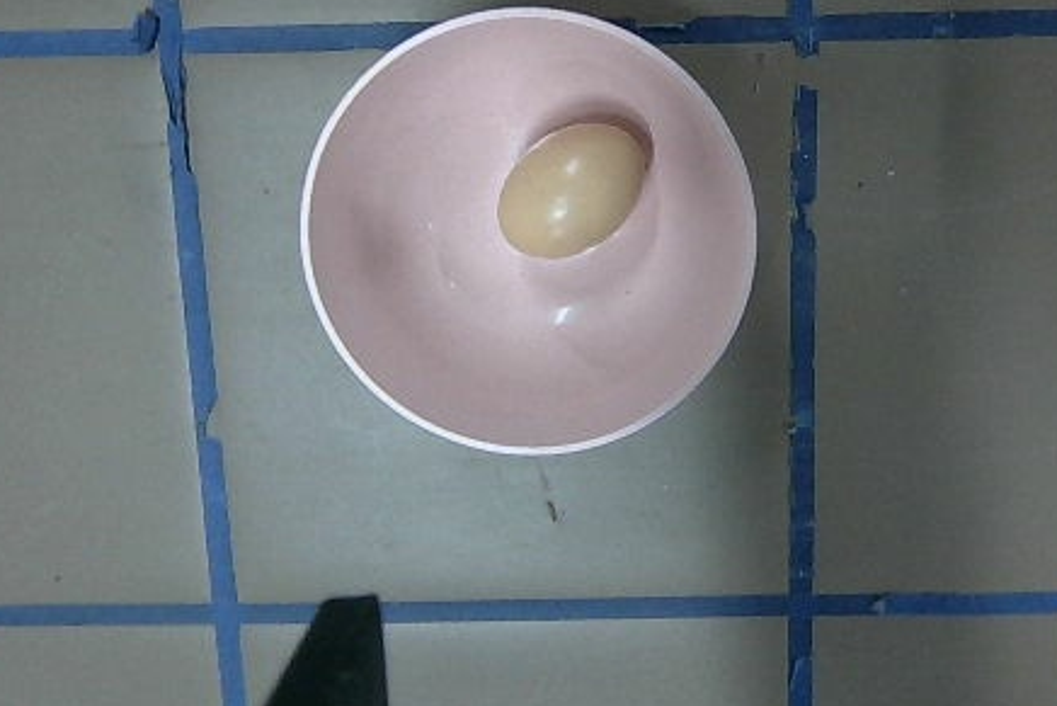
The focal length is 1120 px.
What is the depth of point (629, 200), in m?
0.412
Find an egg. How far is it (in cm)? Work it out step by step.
Location: (573, 188)
Opposite edges: (515, 246), (628, 133)
Size in the image = √((628 - 515)² + (246 - 133)²) = 160 px
Real size ≈ 5.9 cm
Distance from the camera = focal length × real size / size in the image = 1120 × 5.9 / 160 = 41.3 cm
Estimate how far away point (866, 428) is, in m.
0.457
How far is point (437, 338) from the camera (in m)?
0.423
